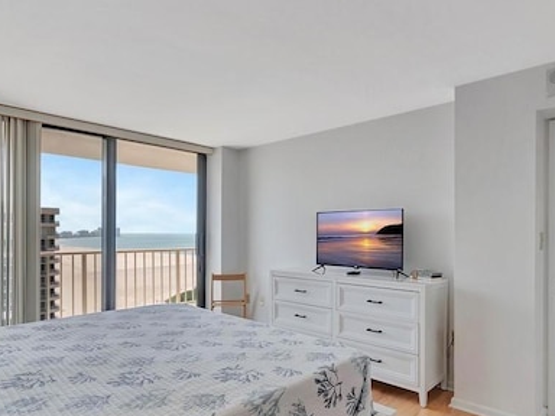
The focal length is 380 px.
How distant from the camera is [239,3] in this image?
5.92ft

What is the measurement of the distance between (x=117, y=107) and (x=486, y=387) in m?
3.55

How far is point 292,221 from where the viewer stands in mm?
4351

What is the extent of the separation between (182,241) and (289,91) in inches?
107

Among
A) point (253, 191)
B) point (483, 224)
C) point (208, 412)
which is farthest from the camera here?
point (253, 191)

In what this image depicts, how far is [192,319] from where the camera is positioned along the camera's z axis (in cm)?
243

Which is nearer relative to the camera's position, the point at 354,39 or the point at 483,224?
the point at 354,39

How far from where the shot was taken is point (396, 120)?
3.43 meters

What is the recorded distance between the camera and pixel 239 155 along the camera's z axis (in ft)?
16.5

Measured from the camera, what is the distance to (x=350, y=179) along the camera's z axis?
12.5 feet

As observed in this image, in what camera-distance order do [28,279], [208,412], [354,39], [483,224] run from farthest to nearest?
[28,279]
[483,224]
[354,39]
[208,412]

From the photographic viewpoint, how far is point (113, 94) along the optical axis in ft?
10.0

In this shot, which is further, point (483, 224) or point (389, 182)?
point (389, 182)

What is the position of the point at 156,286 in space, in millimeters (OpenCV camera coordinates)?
(-1533, 1028, 5034)

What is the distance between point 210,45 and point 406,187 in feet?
6.64

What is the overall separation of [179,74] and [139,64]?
25 cm

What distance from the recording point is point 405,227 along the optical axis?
10.9 feet

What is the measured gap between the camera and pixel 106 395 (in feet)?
4.45

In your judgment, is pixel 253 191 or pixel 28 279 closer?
pixel 28 279

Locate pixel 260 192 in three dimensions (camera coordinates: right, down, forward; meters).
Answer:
(-0.18, -0.18, 4.74)

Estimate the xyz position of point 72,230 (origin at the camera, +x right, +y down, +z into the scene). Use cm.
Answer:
(-200, 23, 394)

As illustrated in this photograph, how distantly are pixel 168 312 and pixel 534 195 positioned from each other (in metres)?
2.47

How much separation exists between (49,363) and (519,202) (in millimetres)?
2694
